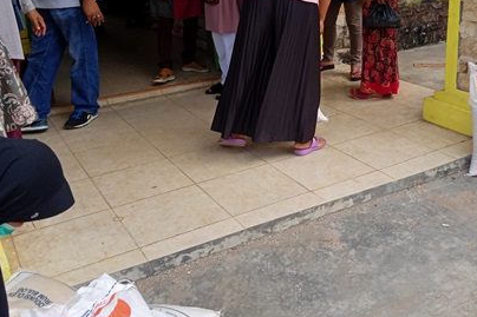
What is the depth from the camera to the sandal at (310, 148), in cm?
311.4
